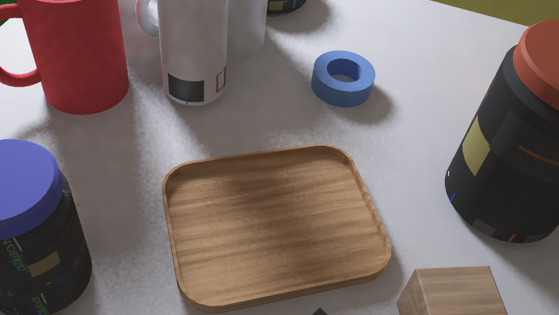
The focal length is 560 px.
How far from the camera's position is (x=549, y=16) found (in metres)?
1.979

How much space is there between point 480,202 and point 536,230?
0.148 feet

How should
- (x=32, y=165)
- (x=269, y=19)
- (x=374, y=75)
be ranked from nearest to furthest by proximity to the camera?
(x=32, y=165)
(x=374, y=75)
(x=269, y=19)

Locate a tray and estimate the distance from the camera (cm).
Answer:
[271,227], 39.8 cm

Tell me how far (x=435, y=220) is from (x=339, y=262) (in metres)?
0.087

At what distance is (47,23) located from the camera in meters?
0.388

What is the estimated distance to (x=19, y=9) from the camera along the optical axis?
0.394 metres

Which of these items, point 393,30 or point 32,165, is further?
point 393,30

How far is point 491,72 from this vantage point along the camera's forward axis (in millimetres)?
544

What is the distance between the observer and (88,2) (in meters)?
0.385

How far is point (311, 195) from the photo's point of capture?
420 millimetres

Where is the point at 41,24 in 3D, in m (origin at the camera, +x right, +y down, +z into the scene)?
(-0.165, -0.093, 0.390)

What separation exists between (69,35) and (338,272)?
250mm

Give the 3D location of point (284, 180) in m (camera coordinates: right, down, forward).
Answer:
(0.004, 0.017, 0.427)

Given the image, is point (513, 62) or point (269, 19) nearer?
point (513, 62)

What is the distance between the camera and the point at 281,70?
1.691 feet

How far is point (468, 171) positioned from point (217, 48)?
208 mm

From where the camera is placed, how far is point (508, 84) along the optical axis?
0.343 metres
